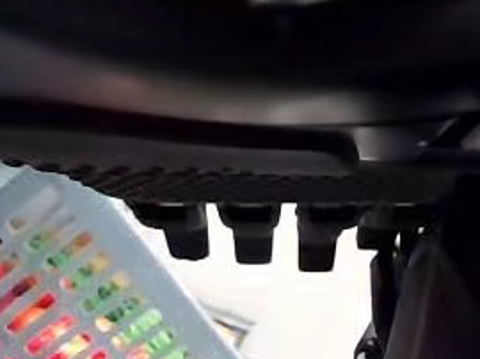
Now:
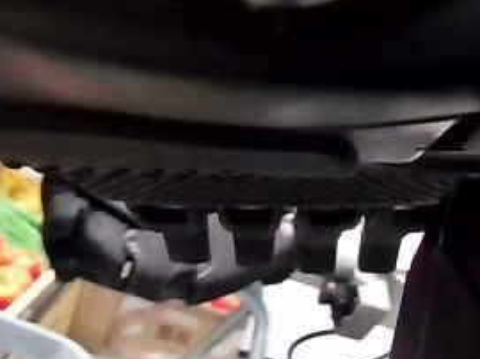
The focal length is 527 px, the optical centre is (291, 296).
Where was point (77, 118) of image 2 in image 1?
on the gripper
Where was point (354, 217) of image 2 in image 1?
on the gripper
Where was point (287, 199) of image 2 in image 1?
on the gripper
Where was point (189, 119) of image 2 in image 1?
on the gripper
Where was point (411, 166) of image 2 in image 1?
on the gripper
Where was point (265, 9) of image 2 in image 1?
on the gripper
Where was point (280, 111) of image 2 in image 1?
on the gripper
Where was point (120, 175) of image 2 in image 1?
on the gripper
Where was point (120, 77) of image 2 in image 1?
on the gripper
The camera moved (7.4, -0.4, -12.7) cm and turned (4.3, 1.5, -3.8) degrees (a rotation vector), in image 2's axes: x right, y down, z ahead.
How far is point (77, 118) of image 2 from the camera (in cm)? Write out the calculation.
Same point in image 1: it moves with the camera, so can't triangulate
Depth by eye ~ 6.0 cm
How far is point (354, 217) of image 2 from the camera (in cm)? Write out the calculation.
Same point in image 1: it moves with the camera, so can't triangulate
Depth by eye ~ 10.2 cm
